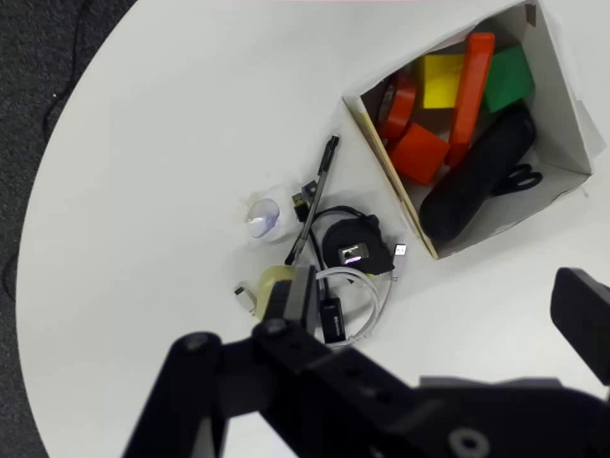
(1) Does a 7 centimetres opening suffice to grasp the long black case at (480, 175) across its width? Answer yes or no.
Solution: yes
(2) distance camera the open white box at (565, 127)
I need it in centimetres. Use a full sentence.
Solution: Seen from the camera, the open white box at (565, 127) lies at a depth of 42.5 centimetres.
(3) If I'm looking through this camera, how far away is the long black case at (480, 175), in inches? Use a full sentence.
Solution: Looking through the camera, the long black case at (480, 175) is about 16.8 inches away.
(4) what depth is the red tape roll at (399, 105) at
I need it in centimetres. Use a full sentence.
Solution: The range from the camera to the red tape roll at (399, 105) is 40.9 centimetres.
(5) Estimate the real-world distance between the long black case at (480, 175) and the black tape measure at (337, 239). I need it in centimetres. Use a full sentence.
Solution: The long black case at (480, 175) and the black tape measure at (337, 239) are 16.3 centimetres apart.
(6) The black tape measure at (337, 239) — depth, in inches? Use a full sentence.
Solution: The black tape measure at (337, 239) has a depth from the camera of 18.8 inches.
